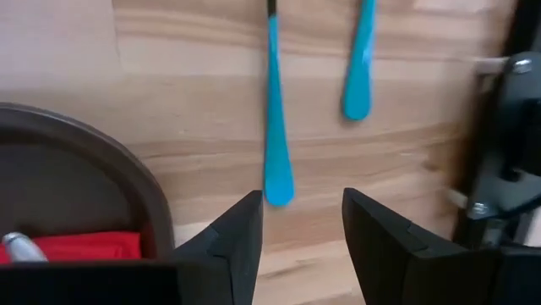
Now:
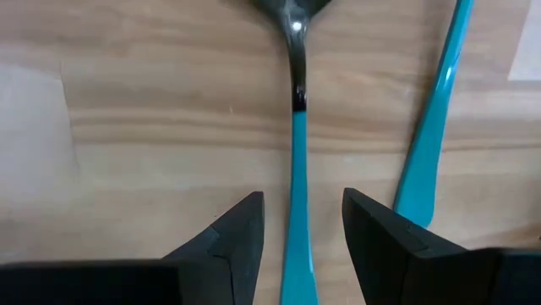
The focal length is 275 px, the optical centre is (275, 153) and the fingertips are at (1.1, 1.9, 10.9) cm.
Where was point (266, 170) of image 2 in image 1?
[247, 64]
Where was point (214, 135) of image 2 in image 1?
[211, 32]
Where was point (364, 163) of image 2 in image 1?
[318, 64]
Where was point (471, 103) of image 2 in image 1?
[390, 23]
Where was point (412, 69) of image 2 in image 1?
out of view
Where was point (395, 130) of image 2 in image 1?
[338, 39]
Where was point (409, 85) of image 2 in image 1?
[346, 4]
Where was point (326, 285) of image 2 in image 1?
[297, 163]
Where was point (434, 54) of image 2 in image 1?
out of view
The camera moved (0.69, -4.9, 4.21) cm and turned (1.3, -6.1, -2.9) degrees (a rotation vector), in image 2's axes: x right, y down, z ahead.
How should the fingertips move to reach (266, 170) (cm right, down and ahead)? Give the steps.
Match in image 1: (247, 64)
Lens distortion: small
Without the rotation = (247, 64) rotated by (-1.3, 6.1, 2.9) degrees = (281, 71)
Disparity in y = 71 − 170 = -99 px
Pixels from centre = 71 − 153 = -82 px
Depth = (focal length × move down − pixels from centre × move ahead) ÷ disparity = (275 × (-4.9) − (-82) × 4.21) ÷ (-99) = (-1347.5 − (-345.22)) ÷ (-99) = -1002.28 ÷ (-99) = 10.1 cm
Right of the camera = (x − centre x) × depth ÷ focal length = (266 − 275) × 10.1 ÷ 275 = -0.3 cm
Down from the camera = (y − centre y) × depth ÷ focal length = (170 − 153) × 10.1 ÷ 275 = 0.6 cm
Offset = (right, down, depth) − fingertips = (-0.3, 0.6, 10.1) − (1.1, 1.9, 10.9) = (-1.4, -1.3, -0.8) cm
If I closed now, would that point be between the fingertips? maybe
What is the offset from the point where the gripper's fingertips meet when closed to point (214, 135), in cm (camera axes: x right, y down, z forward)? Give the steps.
Match in image 1: (211, 32)
Lens distortion: small
Without the rotation = (211, 32) rotated by (-1.3, 6.1, 2.9) degrees = (248, 39)
Disparity in y = 39 − 135 = -96 px
Pixels from centre = 39 − 153 = -114 px
Depth = (focal length × move down − pixels from centre × move ahead) ÷ disparity = (275 × (-4.9) − (-114) × 4.21) ÷ (-96) = (-1347.5 − (-479.94)) ÷ (-96) = -867.56 ÷ (-96) = 9.0 cm
Right of the camera = (x − centre x) × depth ÷ focal length = (214 − 275) × 9.0 ÷ 275 = -2.0 cm
Down from the camera = (y − centre y) × depth ÷ focal length = (135 − 153) × 9.0 ÷ 275 = -0.6 cm
Offset = (right, down, depth) − fingertips = (-2.0, -0.6, 9.0) − (1.1, 1.9, 10.9) = (-3.1, -2.5, -1.9) cm
If I closed now, would that point be between the fingertips? no
